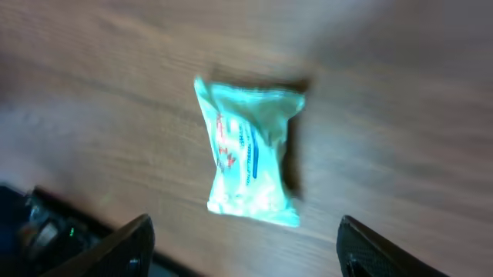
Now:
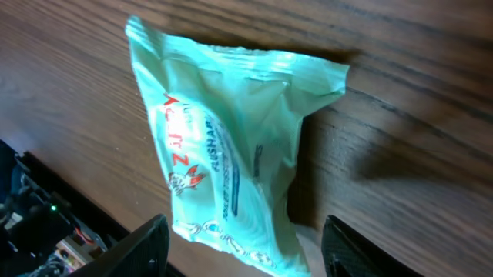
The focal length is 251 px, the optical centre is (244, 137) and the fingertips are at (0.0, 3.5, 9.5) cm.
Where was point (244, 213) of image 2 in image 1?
[261, 173]
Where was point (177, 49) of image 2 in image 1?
[222, 91]
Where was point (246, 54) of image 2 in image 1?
[258, 92]
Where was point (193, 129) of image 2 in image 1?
[231, 131]
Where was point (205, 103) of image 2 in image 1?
[239, 115]
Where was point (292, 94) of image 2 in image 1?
[281, 106]
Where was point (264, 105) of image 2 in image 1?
[268, 114]
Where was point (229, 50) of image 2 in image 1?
[250, 91]
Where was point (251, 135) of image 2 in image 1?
[264, 128]
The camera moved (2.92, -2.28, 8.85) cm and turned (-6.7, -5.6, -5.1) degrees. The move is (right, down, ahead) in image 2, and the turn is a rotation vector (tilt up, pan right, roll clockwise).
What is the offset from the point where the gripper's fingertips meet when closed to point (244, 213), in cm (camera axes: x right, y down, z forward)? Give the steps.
In image 1: (261, 173)
Lens distortion: small
Without the rotation = (261, 173) rotated by (6.7, 5.6, 5.1) degrees = (284, 146)
Parallax in y = 146 - 213 = -67 px
Pixels from centre = 146 - 137 = 9 px
Depth = (focal length * move down - pixels from centre * move ahead) / parallax = (251 * (-2.28) - 9 * 8.85) / (-67) = (-572.28 - 79.65) / (-67) = -651.93 / (-67) = 9.7 cm
Right of the camera = (x - centre x) * depth / focal length = (244 - 244) * 9.7 / 251 = 0.0 cm
Down from the camera = (y - centre y) * depth / focal length = (213 - 137) * 9.7 / 251 = 2.9 cm
Offset = (right, down, depth) - fingertips = (0.0, 2.9, 9.7) - (0.0, 3.5, 9.5) = (0.0, -0.6, 0.2) cm
Between the fingers? yes
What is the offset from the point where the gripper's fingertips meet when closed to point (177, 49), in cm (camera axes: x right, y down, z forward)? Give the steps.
In image 1: (222, 91)
Lens distortion: small
Without the rotation = (222, 91) rotated by (6.7, 5.6, 5.1) degrees = (252, 59)
Parallax in x = 252 - 177 = 75 px
Pixels from centre = 252 - 244 = 8 px
Depth = (focal length * move right - pixels from centre * move ahead) / parallax = (251 * 2.92 - 8 * 8.85) / 75 = (732.92 - 70.8) / 75 = 662.12 / 75 = 8.8 cm
Right of the camera = (x - centre x) * depth / focal length = (177 - 244) * 8.8 / 251 = -2.3 cm
Down from the camera = (y - centre y) * depth / focal length = (49 - 137) * 8.8 / 251 = -3.1 cm
Offset = (right, down, depth) - fingertips = (-2.3, -3.1, 8.8) - (0.0, 3.5, 9.5) = (-2.3, -6.6, -0.7) cm
Between the fingers? no
